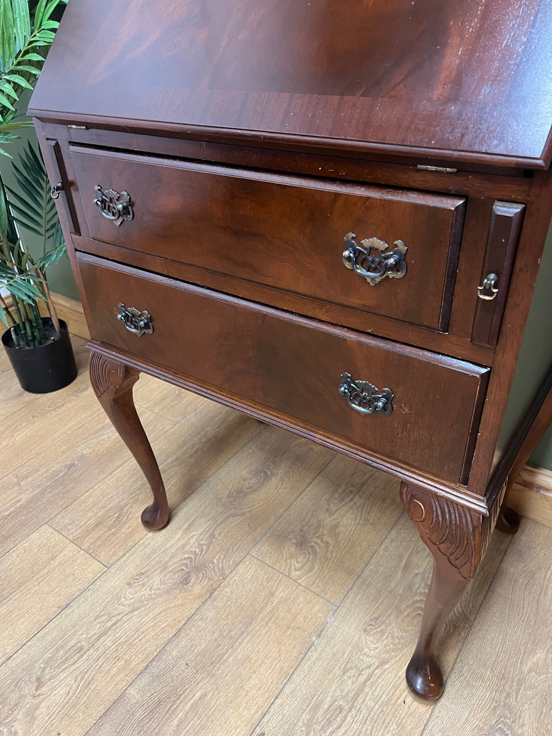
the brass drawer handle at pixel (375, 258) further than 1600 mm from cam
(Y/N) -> N
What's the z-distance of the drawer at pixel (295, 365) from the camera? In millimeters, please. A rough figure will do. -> About 1079 mm
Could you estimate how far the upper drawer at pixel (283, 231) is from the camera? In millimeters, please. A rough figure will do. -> About 979 mm
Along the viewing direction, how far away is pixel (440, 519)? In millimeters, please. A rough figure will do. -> About 1056 mm
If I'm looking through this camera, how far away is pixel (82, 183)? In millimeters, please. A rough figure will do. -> About 1162 mm
